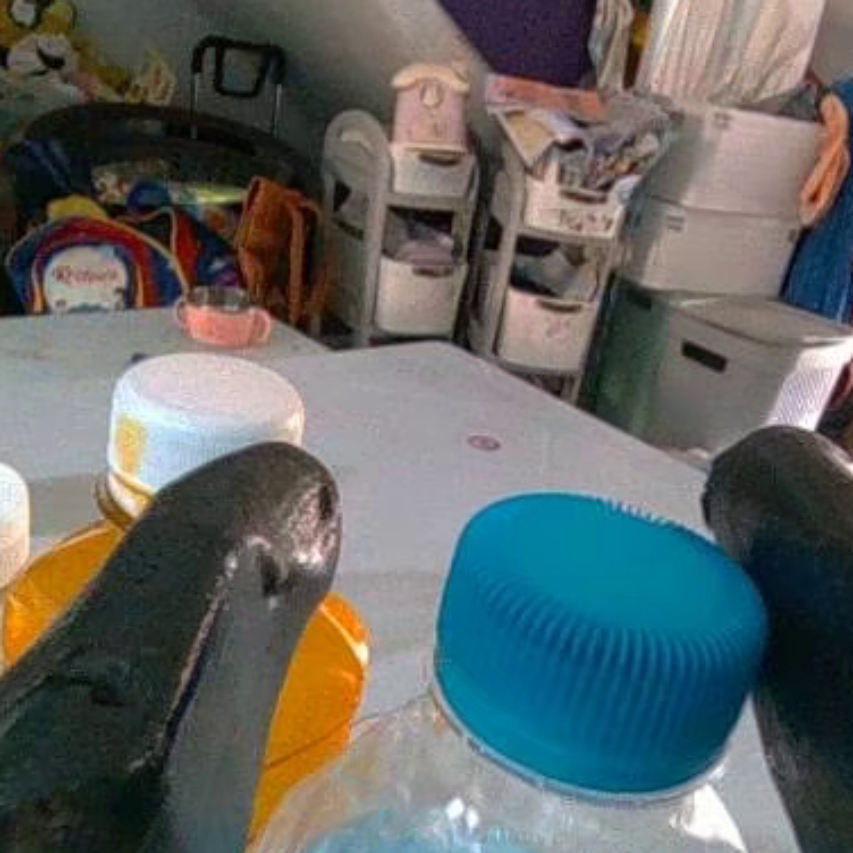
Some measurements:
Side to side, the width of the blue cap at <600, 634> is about 2.9 centimetres.
